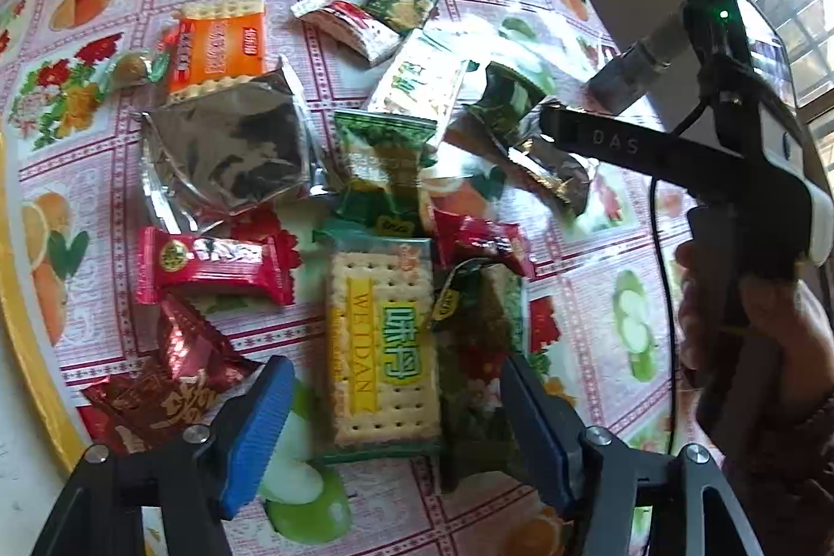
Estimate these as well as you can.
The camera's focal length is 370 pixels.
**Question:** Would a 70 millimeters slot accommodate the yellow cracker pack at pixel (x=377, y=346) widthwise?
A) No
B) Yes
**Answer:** B

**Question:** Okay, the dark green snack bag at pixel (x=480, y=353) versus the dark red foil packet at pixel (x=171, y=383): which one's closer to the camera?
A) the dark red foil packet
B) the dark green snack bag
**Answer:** A

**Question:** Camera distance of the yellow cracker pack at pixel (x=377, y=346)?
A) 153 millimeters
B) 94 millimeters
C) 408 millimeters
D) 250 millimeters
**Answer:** A

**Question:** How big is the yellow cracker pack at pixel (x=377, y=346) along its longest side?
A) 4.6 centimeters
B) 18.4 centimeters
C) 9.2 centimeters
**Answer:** C

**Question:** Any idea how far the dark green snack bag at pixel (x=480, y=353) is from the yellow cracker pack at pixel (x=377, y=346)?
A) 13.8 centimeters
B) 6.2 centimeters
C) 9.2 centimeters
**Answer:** B

